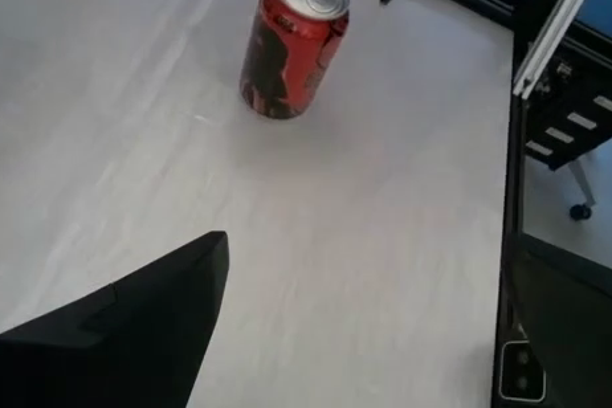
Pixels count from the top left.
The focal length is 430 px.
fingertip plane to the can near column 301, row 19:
21 cm
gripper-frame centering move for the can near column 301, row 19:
Left by 3 cm / up by 5 cm
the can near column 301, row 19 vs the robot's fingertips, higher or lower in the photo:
Higher
